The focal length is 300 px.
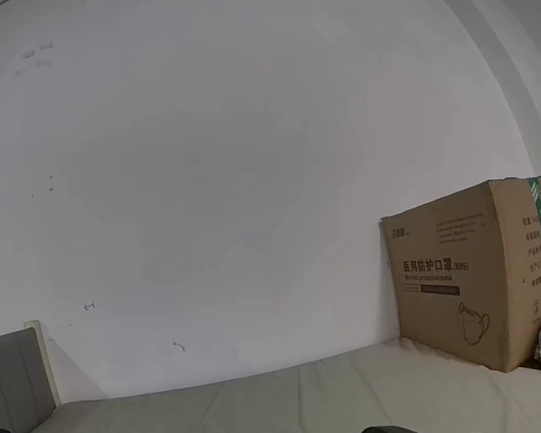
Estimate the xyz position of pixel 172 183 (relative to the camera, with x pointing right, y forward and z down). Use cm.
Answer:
(-37.9, 115.2, -13.8)

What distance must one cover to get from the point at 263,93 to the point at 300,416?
123.5cm

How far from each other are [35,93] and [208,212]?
1.117 m

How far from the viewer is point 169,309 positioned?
1.049m

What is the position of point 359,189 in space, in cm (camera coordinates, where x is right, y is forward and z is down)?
(38.3, 127.9, -12.5)

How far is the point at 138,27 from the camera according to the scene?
1.303m

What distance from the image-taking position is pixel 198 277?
3.592 feet

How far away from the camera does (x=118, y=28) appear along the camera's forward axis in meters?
1.290

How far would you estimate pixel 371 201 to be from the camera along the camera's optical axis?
4.192 feet

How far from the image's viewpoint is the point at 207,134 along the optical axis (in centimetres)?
121.9

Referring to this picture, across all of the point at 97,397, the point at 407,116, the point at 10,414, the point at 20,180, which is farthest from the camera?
the point at 407,116

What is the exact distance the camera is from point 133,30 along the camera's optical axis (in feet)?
4.248

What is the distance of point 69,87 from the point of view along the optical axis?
1.177m

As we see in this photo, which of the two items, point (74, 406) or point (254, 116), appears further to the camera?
point (254, 116)

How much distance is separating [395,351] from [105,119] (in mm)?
1514

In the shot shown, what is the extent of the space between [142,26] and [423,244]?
161.2cm

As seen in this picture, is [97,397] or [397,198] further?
[397,198]

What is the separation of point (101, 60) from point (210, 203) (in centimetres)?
94.1

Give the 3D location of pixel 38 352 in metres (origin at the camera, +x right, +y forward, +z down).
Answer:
(-0.906, 0.847, 0.518)

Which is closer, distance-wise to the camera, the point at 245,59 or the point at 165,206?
the point at 165,206

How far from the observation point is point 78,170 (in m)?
1.100

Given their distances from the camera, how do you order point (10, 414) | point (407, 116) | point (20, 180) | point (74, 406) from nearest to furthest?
point (10, 414), point (74, 406), point (20, 180), point (407, 116)

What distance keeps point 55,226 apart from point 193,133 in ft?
2.310
